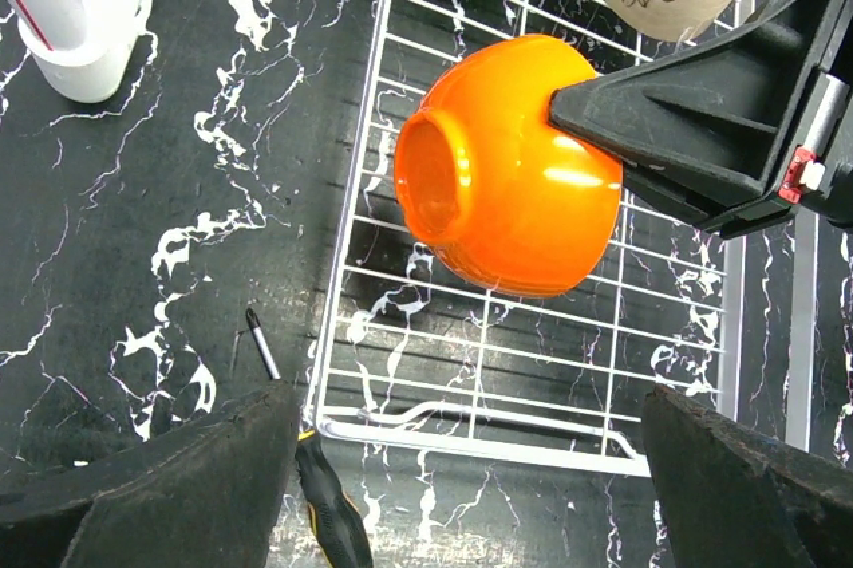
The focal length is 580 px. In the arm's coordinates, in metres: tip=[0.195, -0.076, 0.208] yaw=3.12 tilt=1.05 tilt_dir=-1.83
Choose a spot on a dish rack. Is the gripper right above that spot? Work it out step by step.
Dish rack: pixel (484, 448)
Going straight down, the gripper lands at: (341, 399)
Offset right in the image ≈ 0.085 m
Offset up in the image ≈ -0.028 m
Image right, in the arm's axes = (cos(yaw), sin(yaw)) = (cos(3.12), sin(3.12)) = (-1.000, 0.022)
Image up, in the arm's axes = (-sin(yaw), cos(yaw)) = (-0.022, -1.000)
Move = offset right × image right + offset up × image up = 0.085 × (-1.000, 0.022) + (-0.028) × (-0.022, -1.000) = (-0.084, 0.030) m
Target = tip + move = (0.195, -0.076) + (-0.084, 0.030) = (0.111, -0.046) m
Distance to move = √((-0.084)² + 0.030²) = 0.089 m
Lined up (within 0.02 m)? 0.089 ≥ 0.02, so no
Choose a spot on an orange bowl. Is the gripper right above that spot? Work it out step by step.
Orange bowl: pixel (509, 169)
Going straight down, the gripper lands at: (341, 399)
Offset right in the image ≈ 0.033 m
Offset up in the image ≈ 0.084 m
Image right, in the arm's axes = (cos(yaw), sin(yaw)) = (cos(3.12), sin(3.12)) = (-1.000, 0.022)
Image up, in the arm's axes = (-sin(yaw), cos(yaw)) = (-0.022, -1.000)
Move = offset right × image right + offset up × image up = 0.033 × (-1.000, 0.022) + 0.084 × (-0.022, -1.000) = (-0.035, -0.083) m
Target = tip + move = (0.195, -0.076) + (-0.035, -0.083) = (0.160, -0.159) m
Distance to move = √((-0.035)² + (-0.083)²) = 0.090 m
Lined up (within 0.02 m)? 0.090 ≥ 0.02, so no
